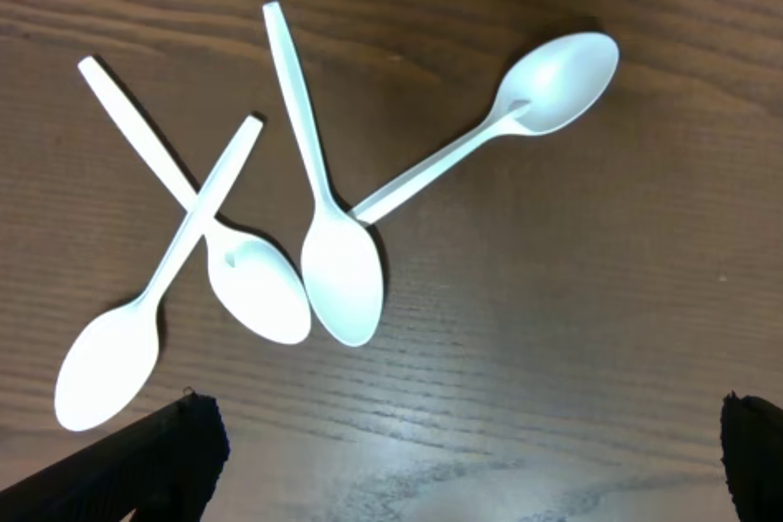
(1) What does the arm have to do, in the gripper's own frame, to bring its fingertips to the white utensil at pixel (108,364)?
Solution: 17.1 cm left, 9.5 cm down, 13.0 cm forward
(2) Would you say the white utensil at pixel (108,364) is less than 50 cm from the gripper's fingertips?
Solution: yes
